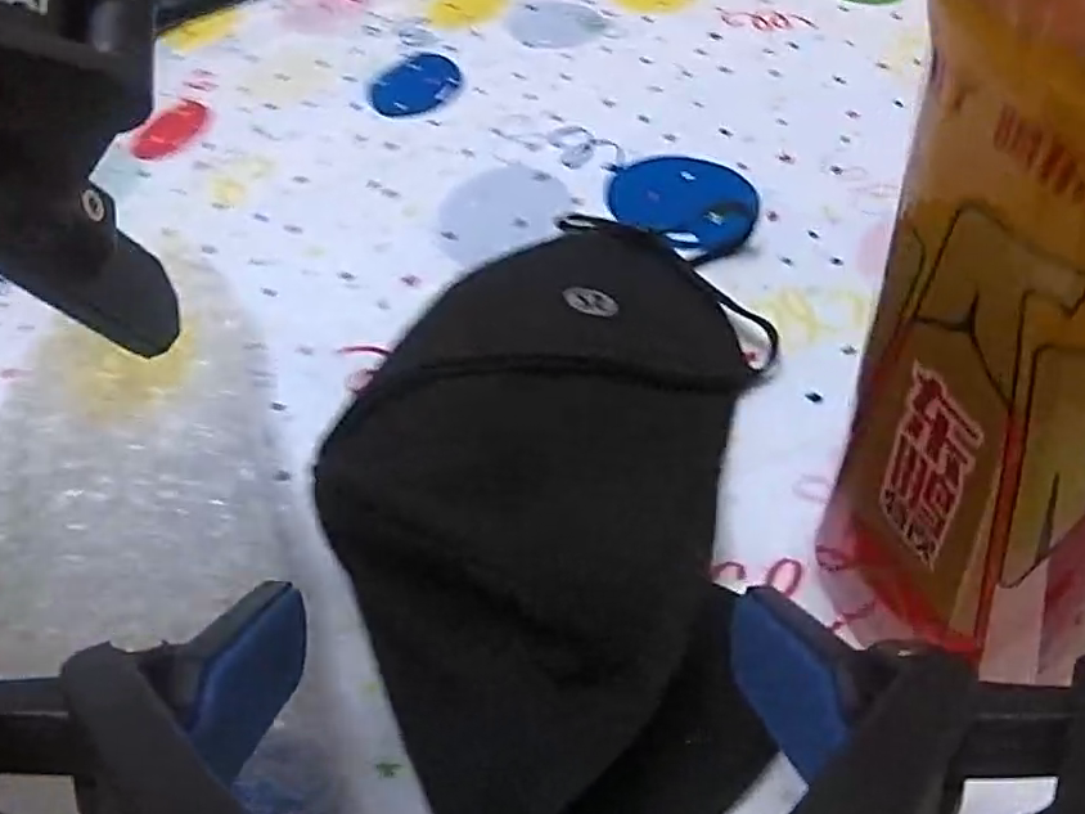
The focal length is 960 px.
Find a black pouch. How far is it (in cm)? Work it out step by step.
Pixel: (516, 497)
Edges: (336, 553), (713, 538)
Size in pixels = √((713 − 336)² + (553 − 538)²) = 377 px
True size ≈ 7.6 cm
Depth = focal length × true size / size in pixels = 960 × 7.6 / 377 = 19.4 cm
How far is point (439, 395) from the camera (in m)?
0.209
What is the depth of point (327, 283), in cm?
28.7
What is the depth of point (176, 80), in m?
0.400
